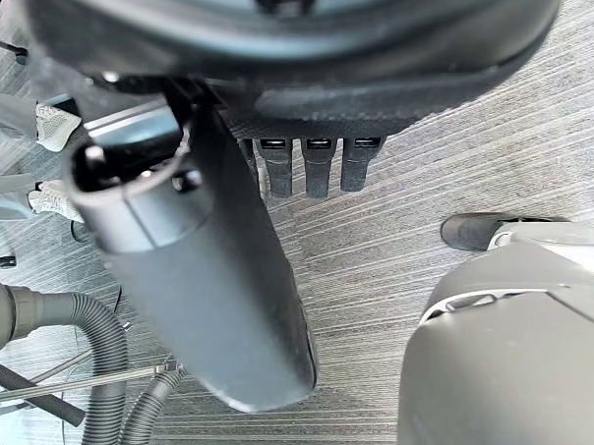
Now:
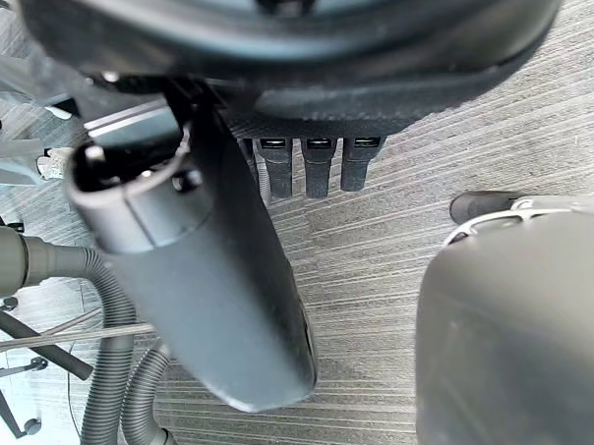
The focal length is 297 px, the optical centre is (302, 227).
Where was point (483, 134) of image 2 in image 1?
[468, 157]
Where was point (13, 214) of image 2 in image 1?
[5, 247]
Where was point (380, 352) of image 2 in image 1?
[381, 378]
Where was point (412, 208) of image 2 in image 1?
[404, 231]
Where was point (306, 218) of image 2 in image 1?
[300, 244]
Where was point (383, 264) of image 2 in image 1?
[378, 288]
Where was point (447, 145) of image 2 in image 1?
[434, 169]
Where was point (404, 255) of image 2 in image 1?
[398, 279]
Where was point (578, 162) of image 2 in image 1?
[563, 182]
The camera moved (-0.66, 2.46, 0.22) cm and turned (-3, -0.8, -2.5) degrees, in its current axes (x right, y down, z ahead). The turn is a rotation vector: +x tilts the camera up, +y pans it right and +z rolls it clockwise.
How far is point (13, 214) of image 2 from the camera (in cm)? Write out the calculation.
Same point in image 1: (5, 247)
Lens distortion: small
Corrected for the turn = (5, 247) rotated by (3, 0.8, 2.5) degrees = (13, 219)
Disparity in y = 219 - 214 = 5 px, too small to triangulate
Depth by eye ≈ 122.0 cm
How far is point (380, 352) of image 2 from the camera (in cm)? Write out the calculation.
Same point in image 1: (381, 378)
Lens distortion: small
Corrected for the turn = (381, 378) rotated by (3, 0.8, 2.5) degrees = (377, 363)
Disparity in y = 363 - 352 = 11 px
Pixels from centre = 363 - 227 = 136 px
Depth = (focal length · move down - pixels from centre · move ahead) / disparity = (297 · 2.46 - 136 · 0.22) / 11 = (730.62 - 29.92) / 11 = 700.7 / 11 = 63.7 cm
